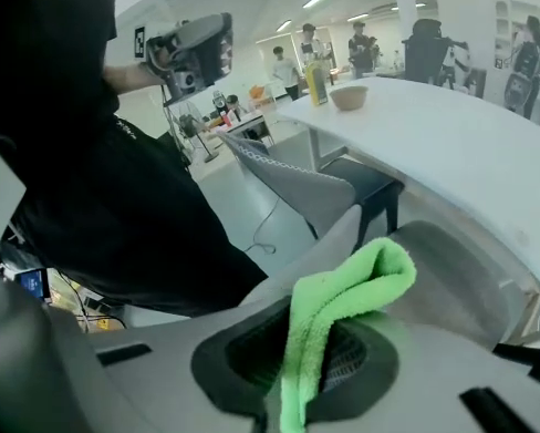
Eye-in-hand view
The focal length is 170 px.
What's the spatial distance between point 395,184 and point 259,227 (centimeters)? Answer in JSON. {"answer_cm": 119.8}
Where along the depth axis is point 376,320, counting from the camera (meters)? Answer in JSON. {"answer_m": 0.062}
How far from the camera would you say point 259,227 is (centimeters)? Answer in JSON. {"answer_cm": 142.9}
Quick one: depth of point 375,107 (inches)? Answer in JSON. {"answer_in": 13.8}
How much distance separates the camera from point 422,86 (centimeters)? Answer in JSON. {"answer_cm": 36.9}
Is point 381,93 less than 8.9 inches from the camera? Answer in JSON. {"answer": false}
